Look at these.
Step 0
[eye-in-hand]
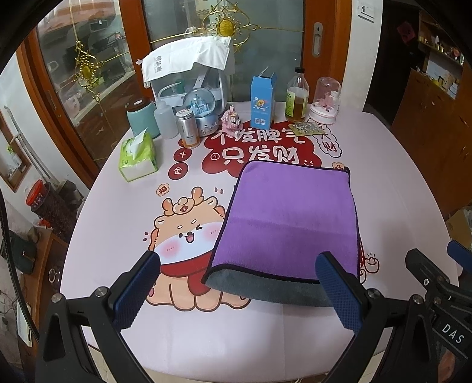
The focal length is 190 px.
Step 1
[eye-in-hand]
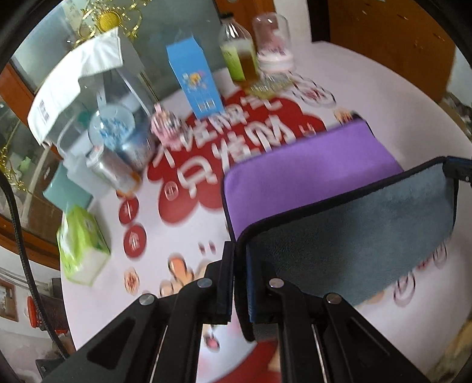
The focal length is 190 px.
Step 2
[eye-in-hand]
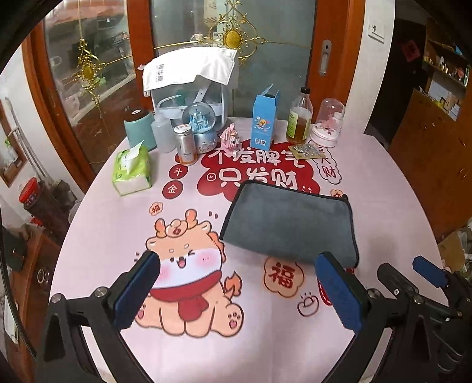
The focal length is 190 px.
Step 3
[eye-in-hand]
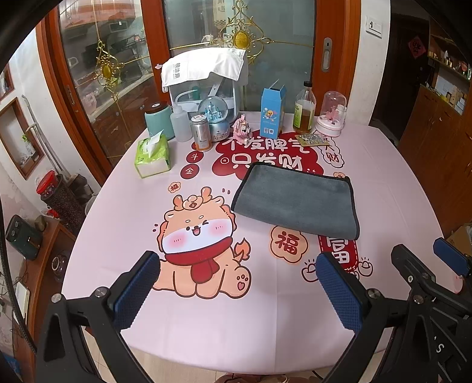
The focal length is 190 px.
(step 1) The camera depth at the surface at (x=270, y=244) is 127 mm.
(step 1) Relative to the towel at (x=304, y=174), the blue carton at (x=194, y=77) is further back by 43 mm.
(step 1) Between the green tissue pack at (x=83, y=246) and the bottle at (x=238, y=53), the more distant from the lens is the bottle.
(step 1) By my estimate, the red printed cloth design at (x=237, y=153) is 302 mm from the camera.
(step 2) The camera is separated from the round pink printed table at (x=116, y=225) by 383 mm.
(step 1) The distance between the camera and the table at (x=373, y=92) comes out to 311 mm.
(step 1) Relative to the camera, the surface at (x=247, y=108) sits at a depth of 359 mm.
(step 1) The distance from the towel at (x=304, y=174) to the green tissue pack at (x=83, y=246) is 371 mm.
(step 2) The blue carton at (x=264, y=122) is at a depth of 497 mm.
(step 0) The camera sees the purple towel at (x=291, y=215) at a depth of 372 mm.
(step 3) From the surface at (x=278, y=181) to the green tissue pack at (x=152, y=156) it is 356 mm.
